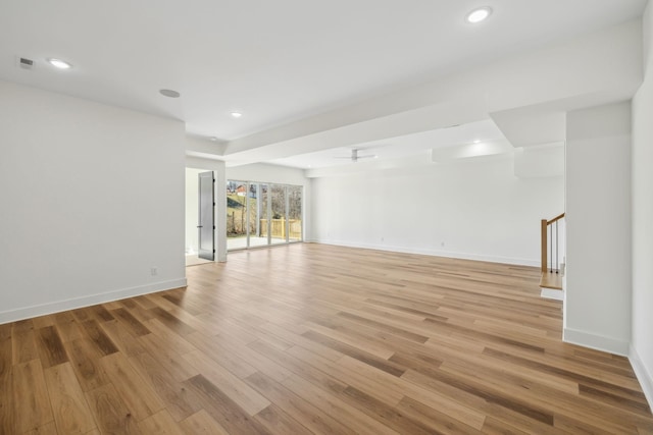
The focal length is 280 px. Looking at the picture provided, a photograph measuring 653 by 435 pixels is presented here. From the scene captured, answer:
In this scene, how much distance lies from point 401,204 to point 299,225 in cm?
411

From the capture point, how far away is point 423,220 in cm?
811

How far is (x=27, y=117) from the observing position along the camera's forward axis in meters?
3.33

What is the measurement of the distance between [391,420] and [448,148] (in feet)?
20.8

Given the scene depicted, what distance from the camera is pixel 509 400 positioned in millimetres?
1915

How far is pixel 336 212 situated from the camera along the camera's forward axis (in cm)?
1035

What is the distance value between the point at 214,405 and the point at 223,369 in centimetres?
45

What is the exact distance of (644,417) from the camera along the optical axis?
1766mm

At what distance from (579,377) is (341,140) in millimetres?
3933

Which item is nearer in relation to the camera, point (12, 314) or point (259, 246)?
point (12, 314)

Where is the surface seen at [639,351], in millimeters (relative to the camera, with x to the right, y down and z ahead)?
(2472, 1065, 2234)

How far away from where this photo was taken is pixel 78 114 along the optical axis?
3.68 metres

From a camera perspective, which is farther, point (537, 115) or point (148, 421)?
point (537, 115)

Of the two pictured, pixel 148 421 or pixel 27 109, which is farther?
pixel 27 109

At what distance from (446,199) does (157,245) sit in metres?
6.81

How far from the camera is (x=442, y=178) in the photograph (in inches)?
304

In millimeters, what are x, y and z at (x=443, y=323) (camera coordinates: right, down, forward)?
(1328, 1206, 3213)

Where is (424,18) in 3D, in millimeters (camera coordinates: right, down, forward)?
(751, -1518, 2156)

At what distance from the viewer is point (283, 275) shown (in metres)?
5.57

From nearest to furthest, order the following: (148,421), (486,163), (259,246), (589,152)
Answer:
(148,421), (589,152), (486,163), (259,246)

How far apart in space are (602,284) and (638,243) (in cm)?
55

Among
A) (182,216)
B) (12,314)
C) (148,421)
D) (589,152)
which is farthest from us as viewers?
(182,216)

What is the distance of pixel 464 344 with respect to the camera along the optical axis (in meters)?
2.71
